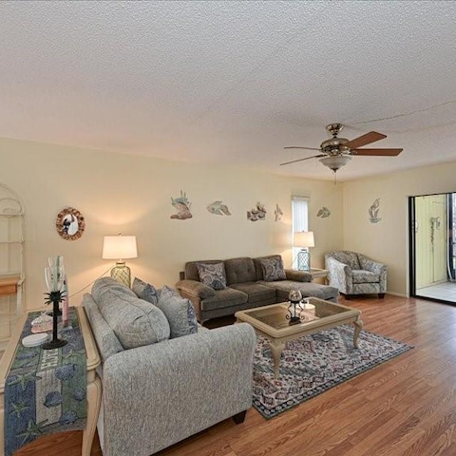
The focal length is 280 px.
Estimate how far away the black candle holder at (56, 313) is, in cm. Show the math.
Edge pixels: (50, 291), (55, 348)
Physical span ≈ 37.9 cm
Apparent span = sqrt((55 - 50)^2 + (348 - 291)^2) = 57 px
Depth = focal length * physical span / apparent span = 280 * 37.9 / 57 = 186.2 cm
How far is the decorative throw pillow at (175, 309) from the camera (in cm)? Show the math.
Edge pixels: (165, 285), (187, 335)
Physical span ≈ 38.2 cm
Apparent span = sqrt((187 - 165)^2 + (335 - 285)^2) = 55 px
Depth = focal length * physical span / apparent span = 280 * 38.2 / 55 = 194.5 cm
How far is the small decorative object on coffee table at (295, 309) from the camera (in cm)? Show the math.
Edge pixels: (295, 289), (293, 324)
Physical span ≈ 38.7 cm
Apparent span = sqrt((295 - 293)^2 + (324 - 289)^2) = 35 px
Depth = focal length * physical span / apparent span = 280 * 38.7 / 35 = 309.6 cm
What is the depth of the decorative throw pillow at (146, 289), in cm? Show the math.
Edge pixels: (132, 285), (157, 297)
Physical span ≈ 24.5 cm
Apparent span = sqrt((157 - 132)^2 + (297 - 285)^2) = 28 px
Depth = focal length * physical span / apparent span = 280 * 24.5 / 28 = 245.0 cm
